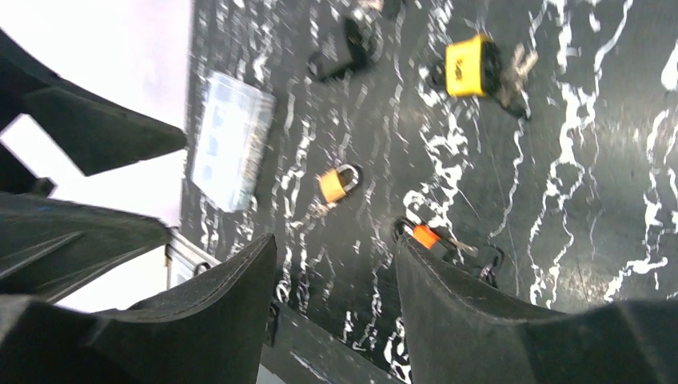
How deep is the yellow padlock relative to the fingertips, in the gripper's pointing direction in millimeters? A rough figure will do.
206 mm

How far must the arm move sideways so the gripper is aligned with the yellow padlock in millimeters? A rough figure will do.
Right: 2 mm

